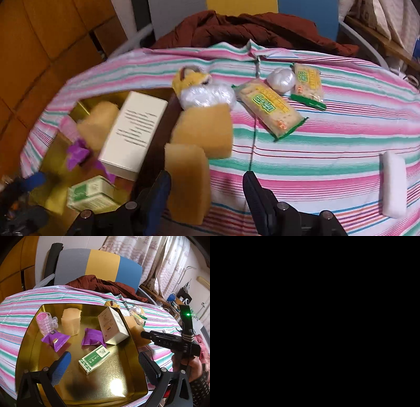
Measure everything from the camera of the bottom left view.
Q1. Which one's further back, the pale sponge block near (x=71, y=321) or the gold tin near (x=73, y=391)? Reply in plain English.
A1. Depth comparison of the pale sponge block near (x=71, y=321) and the gold tin near (x=73, y=391): the farther is the pale sponge block.

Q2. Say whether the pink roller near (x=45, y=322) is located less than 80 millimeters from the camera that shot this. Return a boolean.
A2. false

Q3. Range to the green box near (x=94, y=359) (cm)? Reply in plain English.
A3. The green box near (x=94, y=359) sits 15.7 centimeters from the camera.

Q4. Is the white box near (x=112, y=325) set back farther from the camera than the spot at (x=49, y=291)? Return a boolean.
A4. false

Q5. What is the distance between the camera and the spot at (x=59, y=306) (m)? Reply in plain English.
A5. The distance from the camera to the spot at (x=59, y=306) is 0.230 meters.

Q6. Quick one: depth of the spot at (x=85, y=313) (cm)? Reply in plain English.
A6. In camera coordinates, the spot at (x=85, y=313) has a depth of 27.5 centimeters.

